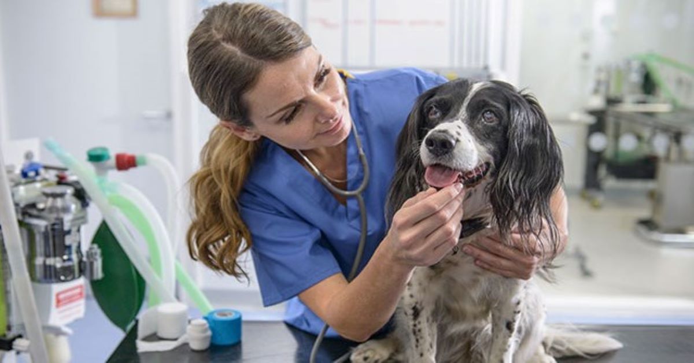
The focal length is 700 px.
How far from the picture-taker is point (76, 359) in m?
2.70

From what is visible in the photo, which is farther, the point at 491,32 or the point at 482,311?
the point at 491,32

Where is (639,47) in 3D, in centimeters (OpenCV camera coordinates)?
(233, -107, 557)

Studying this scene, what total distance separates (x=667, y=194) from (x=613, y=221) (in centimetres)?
60

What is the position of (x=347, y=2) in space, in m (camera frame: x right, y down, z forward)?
(0.00, -0.80, 3.13)

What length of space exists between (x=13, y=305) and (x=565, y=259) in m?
3.29

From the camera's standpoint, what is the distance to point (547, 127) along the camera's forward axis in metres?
1.21

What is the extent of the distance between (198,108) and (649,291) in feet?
8.16

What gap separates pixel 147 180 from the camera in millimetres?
3633

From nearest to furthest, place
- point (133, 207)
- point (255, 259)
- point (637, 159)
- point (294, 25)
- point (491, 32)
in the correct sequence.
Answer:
point (294, 25)
point (255, 259)
point (133, 207)
point (491, 32)
point (637, 159)

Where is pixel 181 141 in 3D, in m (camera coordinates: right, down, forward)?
(-0.76, -0.18, 3.20)

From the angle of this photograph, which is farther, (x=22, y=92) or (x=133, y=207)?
(x=22, y=92)

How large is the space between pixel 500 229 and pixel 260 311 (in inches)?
83.4

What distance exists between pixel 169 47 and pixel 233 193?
226 centimetres

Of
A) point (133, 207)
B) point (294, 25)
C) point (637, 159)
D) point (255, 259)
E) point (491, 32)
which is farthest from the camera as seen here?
point (637, 159)

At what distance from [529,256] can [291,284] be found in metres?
0.49

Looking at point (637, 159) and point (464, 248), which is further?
point (637, 159)

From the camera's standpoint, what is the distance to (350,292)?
4.20ft

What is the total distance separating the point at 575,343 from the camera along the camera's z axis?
60.3 inches

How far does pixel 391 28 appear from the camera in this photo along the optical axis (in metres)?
3.15

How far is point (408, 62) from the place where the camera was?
3.17m

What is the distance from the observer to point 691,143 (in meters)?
4.62

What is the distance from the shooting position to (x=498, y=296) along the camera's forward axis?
4.34ft
